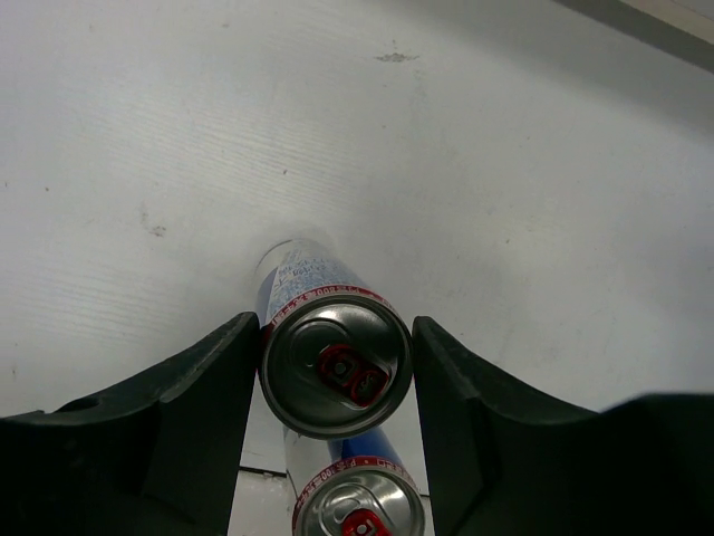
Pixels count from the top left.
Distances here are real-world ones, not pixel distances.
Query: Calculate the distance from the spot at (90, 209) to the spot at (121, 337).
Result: ~0.078 m.
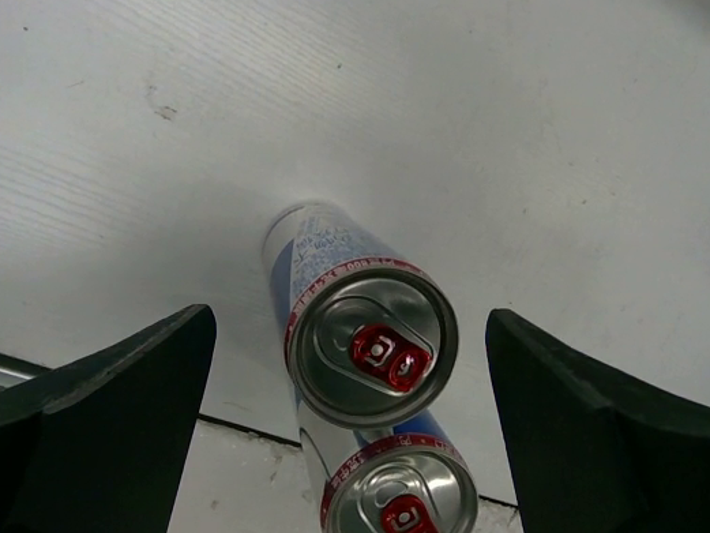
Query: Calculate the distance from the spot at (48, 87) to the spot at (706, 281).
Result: ~0.391 m.
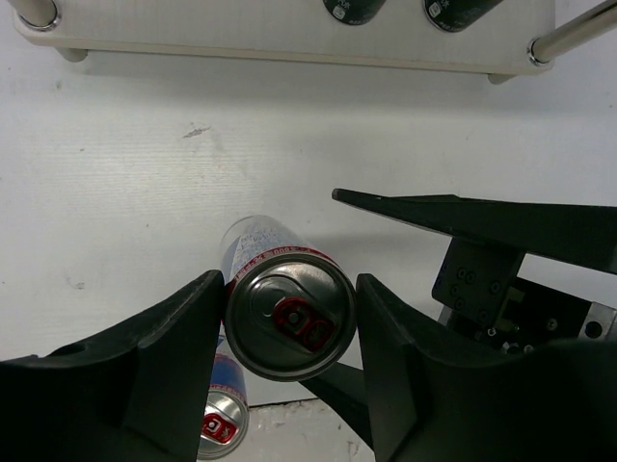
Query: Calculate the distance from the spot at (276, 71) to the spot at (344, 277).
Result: ~0.318 m.
